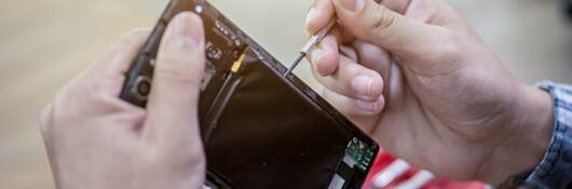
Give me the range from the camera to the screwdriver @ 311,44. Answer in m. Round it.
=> 0.51 meters.
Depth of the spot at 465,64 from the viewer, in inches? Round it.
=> Its depth is about 20 inches.
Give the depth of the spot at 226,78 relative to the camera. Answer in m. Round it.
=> Depth: 0.44 meters.
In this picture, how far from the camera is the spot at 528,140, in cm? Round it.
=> 56 centimeters.
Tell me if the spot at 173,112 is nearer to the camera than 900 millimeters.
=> Yes.
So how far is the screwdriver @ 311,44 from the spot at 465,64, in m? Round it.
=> They're about 0.08 meters apart.
